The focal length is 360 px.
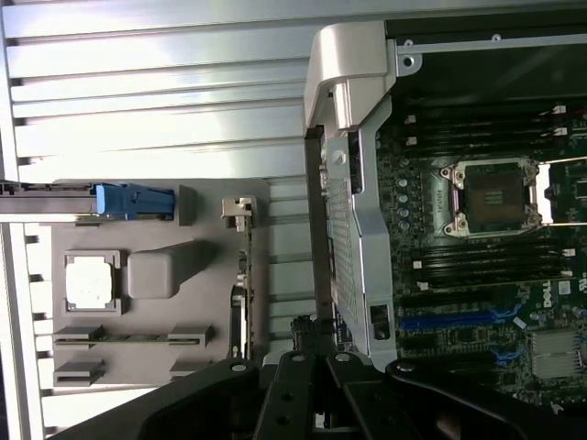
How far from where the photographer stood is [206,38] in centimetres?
36.2

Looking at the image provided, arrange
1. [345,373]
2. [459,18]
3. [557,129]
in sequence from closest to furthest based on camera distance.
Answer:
[345,373] → [459,18] → [557,129]

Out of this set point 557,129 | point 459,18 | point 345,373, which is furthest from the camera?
point 557,129

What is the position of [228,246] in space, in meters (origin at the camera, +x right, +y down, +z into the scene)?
(-0.064, 0.022, 0.364)

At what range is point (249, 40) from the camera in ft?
1.187

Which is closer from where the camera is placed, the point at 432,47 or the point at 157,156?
the point at 432,47

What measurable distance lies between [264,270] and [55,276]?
0.691 ft

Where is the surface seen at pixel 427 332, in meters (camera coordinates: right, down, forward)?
(0.133, 0.106, 0.354)

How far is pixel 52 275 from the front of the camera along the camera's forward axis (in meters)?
0.361

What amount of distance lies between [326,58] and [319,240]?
0.187 metres

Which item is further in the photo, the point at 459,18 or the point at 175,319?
the point at 175,319

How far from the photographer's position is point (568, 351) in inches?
13.97

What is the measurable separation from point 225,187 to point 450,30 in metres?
0.236

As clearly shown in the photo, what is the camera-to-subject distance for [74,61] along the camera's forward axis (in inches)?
14.31

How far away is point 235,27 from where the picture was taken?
1.186ft

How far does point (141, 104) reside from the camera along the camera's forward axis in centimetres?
36.5

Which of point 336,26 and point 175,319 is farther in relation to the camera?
point 175,319

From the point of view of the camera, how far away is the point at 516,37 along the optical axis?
20.1 cm

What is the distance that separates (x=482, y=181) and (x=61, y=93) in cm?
43.1

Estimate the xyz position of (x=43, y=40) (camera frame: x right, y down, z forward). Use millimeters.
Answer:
(-254, -188, 364)

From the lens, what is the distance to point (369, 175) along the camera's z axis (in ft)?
0.709

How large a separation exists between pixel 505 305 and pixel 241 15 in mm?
392

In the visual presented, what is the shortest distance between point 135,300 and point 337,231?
21.9 cm
